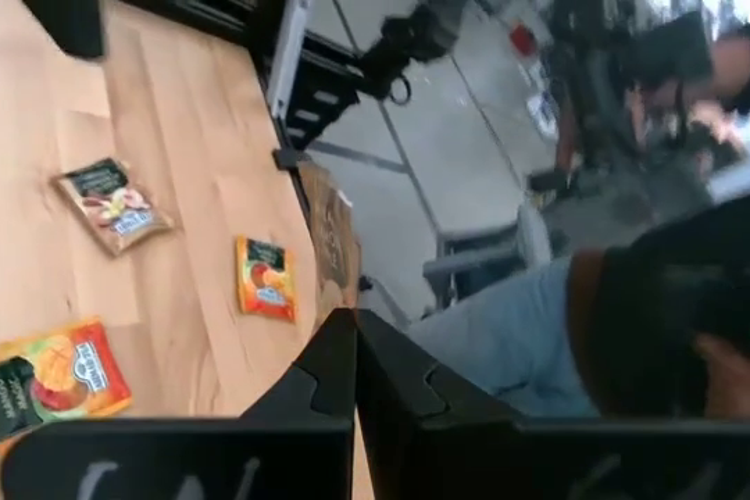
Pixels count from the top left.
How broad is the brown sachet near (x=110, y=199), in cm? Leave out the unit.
7.2

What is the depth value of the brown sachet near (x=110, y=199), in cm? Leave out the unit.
34.9

